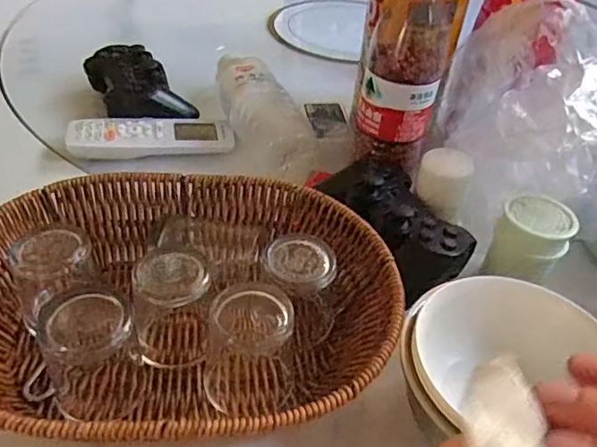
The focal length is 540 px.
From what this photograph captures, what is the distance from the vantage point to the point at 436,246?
394 millimetres

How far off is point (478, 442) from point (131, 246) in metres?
0.31

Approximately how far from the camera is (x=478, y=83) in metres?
0.50

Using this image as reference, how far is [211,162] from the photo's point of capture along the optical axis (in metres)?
0.53

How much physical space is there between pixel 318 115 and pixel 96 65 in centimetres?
26.2

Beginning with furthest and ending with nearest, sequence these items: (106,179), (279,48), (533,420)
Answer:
(279,48)
(106,179)
(533,420)

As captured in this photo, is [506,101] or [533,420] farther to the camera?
[506,101]

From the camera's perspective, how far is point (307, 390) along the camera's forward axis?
0.34 metres

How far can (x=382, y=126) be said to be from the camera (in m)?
0.47

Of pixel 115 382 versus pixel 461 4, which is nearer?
pixel 115 382

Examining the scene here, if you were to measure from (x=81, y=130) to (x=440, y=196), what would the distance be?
0.34 m

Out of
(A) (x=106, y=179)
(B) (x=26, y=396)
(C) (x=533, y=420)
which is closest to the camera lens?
(C) (x=533, y=420)

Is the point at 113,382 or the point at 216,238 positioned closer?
the point at 113,382

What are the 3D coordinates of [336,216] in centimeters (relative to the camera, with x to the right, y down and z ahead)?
(2.7, -0.5, 38.7)

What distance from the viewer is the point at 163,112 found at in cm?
55.4

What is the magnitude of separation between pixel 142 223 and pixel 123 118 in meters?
0.18

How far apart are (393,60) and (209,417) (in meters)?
0.30

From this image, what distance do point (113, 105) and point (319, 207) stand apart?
27.1 cm

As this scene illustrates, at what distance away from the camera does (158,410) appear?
0.32 m

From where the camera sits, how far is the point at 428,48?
0.44 meters

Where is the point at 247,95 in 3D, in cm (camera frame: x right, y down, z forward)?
(-5.1, -12.8, 53.6)

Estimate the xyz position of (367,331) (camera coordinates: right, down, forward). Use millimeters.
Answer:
(42, 65, 329)

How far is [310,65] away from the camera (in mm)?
764
